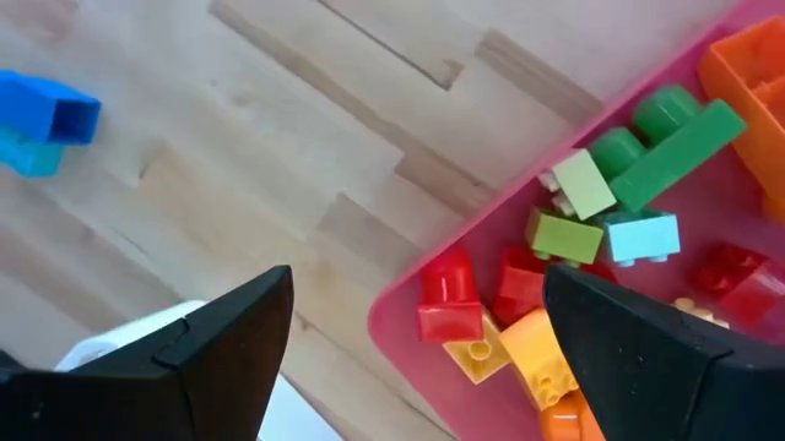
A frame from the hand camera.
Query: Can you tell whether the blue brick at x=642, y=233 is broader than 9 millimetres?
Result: Yes
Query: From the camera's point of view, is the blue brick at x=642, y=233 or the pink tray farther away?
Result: The pink tray
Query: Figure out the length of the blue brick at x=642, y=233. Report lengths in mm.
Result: 34 millimetres
